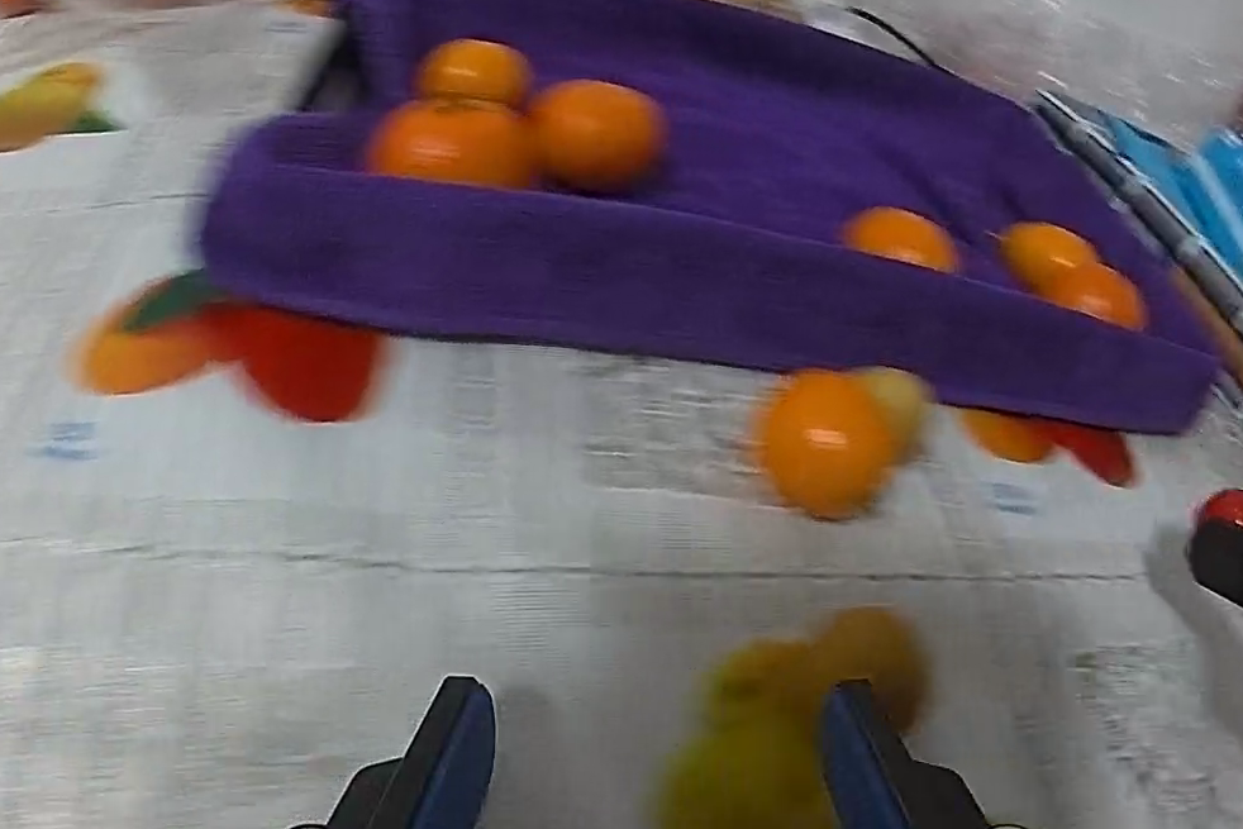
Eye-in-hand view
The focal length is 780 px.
**Which way should the orange seen at (822, 433) slide to reach the farther side edge of the photo, left or right?
(a) right
(b) left**
(b) left

**If the orange seen at (822, 433) were pushed directly toward the centre of the photo, which way would it move in the image, right or left?
(a) left
(b) right**
(a) left

